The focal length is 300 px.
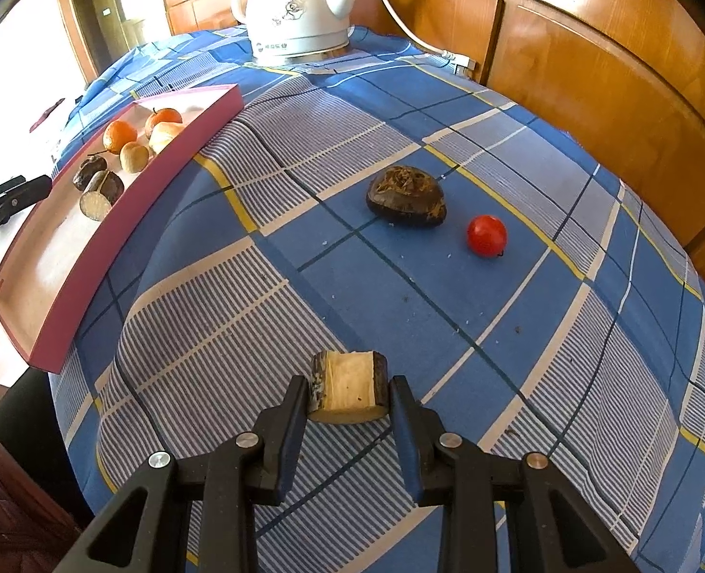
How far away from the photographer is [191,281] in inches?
5.85

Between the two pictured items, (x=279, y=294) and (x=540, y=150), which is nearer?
(x=279, y=294)

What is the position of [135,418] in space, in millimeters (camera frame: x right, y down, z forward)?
(-109, 64, 108)

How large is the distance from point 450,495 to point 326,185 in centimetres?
19.2

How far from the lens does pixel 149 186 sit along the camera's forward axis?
0.582 feet

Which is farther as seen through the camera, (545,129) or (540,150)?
(545,129)

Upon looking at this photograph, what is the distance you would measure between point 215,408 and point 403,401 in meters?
0.092

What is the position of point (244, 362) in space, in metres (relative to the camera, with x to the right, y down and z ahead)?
(-0.054, 0.038, 0.138)

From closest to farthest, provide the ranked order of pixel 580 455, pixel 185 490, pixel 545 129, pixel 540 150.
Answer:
pixel 185 490
pixel 580 455
pixel 540 150
pixel 545 129

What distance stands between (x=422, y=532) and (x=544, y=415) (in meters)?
0.090

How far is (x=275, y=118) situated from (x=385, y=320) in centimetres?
20.1

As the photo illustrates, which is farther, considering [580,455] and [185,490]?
[580,455]

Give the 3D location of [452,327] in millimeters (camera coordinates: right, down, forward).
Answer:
(54, 22, 153)

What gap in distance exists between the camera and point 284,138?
220 mm

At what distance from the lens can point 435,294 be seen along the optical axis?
0.162 metres

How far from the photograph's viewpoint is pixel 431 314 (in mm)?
156

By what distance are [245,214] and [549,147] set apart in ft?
1.025

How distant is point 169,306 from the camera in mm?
136

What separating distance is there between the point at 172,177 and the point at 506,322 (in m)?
0.265

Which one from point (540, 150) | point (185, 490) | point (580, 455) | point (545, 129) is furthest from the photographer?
point (545, 129)

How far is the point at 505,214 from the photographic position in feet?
0.638

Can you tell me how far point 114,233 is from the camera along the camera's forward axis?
0.156 meters

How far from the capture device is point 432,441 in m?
0.076
